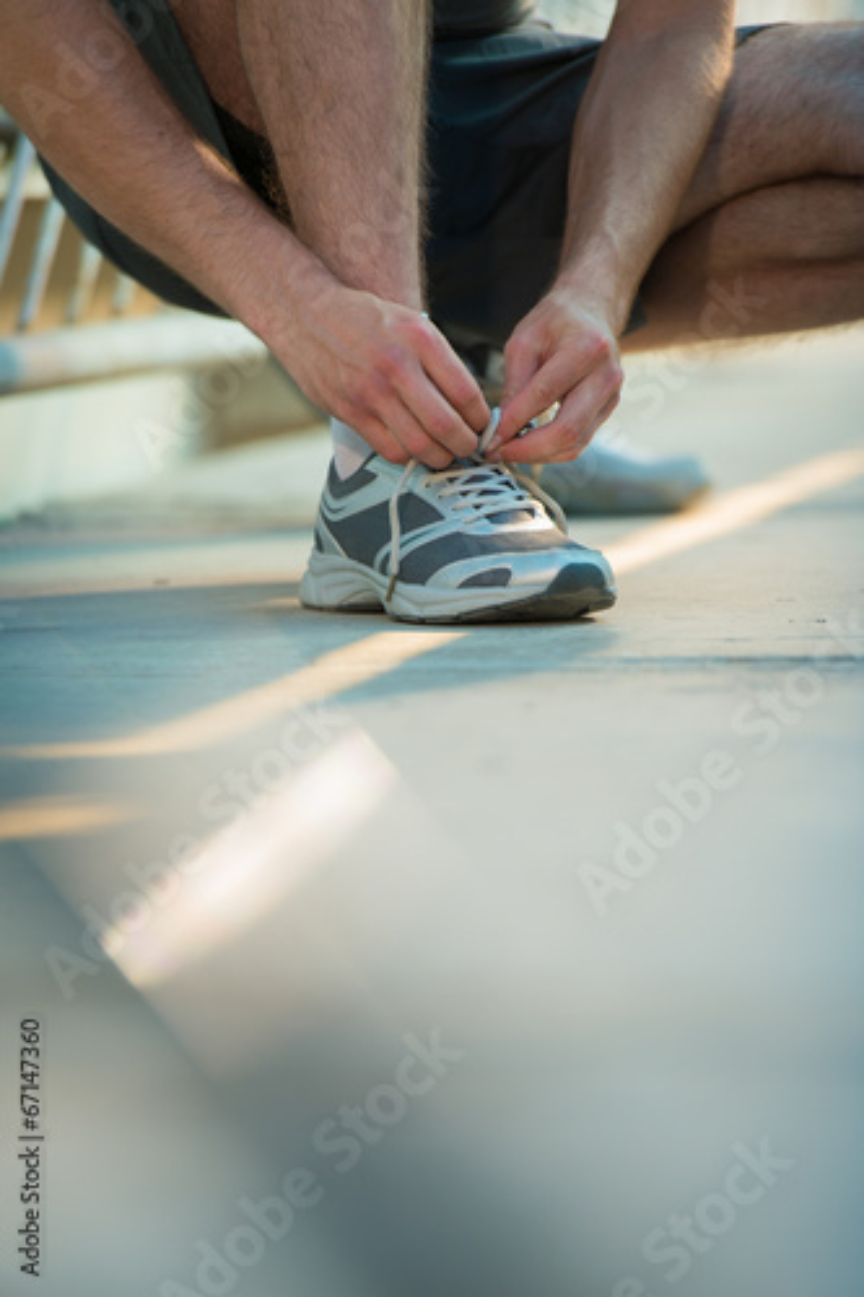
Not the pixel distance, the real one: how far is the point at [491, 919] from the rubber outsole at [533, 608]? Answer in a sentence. The distance is about 2.0 ft.
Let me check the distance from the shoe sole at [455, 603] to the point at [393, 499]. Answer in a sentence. The distance is about 0.4 ft.
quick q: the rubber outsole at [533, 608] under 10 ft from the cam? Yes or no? Yes
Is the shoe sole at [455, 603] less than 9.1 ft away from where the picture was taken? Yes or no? Yes
